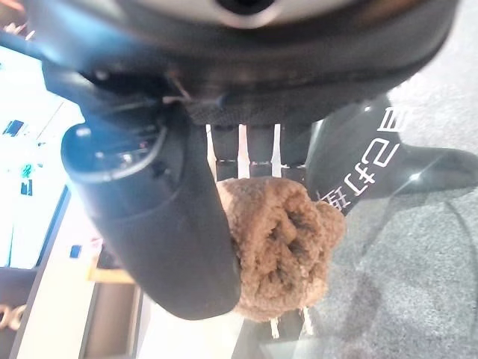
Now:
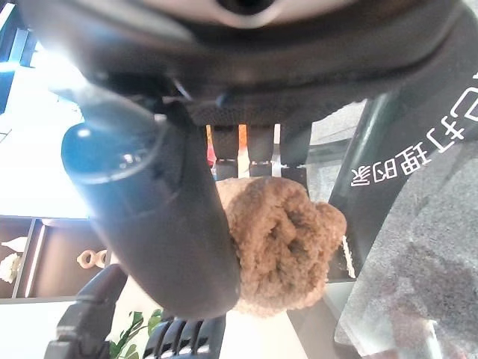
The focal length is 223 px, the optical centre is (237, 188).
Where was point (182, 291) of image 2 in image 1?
on the gripper
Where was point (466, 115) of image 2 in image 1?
[374, 162]
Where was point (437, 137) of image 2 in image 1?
[356, 184]
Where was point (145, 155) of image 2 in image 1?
moved
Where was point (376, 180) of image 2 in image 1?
hidden
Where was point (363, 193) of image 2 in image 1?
hidden
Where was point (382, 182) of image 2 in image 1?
hidden
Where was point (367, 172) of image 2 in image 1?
hidden
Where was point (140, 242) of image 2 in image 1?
on the gripper
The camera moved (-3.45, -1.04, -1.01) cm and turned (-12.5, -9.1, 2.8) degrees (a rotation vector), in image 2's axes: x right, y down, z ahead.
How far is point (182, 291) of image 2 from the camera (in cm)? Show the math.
Same point in image 1: it moves with the camera, so can't triangulate
Estimated depth ≈ 7.6 cm
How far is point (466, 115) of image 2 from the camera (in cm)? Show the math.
Same point in image 1: (374, 162)
Lens distortion: small
With the camera's turn undone = (374, 162) rotated by (12.5, 9.1, -2.8) degrees = (436, 94)
Disparity in x = 436 - 466 = -30 px
Pixels from centre = 436 - 237 = 199 px
Depth = (focal length × move right - pixels from centre × move ahead) / disparity = (223 × (-3.45) - 199 × (-1.01)) / (-30) = (-769.35 - (-200.99)) / (-30) = -568.36 / (-30) = 18.9 cm
